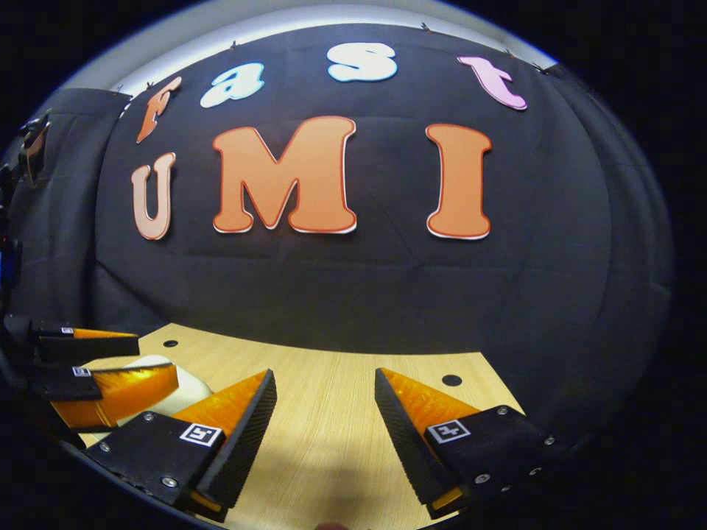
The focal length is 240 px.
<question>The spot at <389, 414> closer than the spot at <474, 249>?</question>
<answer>Yes.</answer>
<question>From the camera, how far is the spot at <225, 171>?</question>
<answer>48.3 cm from the camera.</answer>
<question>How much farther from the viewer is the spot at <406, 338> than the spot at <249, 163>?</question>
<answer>About 11.1 cm.</answer>
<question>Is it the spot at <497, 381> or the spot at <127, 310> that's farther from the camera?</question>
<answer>The spot at <127, 310> lies farther out.</answer>
